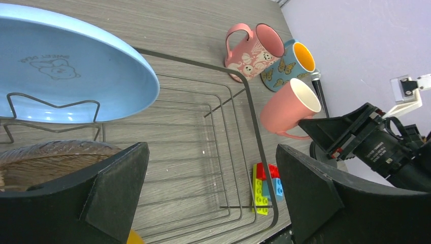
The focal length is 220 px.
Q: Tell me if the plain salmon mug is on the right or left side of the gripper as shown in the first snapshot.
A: Right
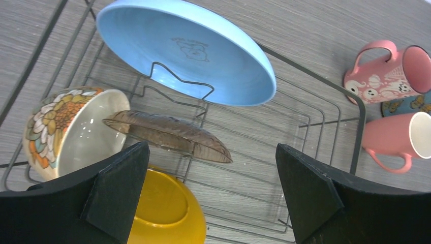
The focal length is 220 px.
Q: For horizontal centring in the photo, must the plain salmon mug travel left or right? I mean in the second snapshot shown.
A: Left
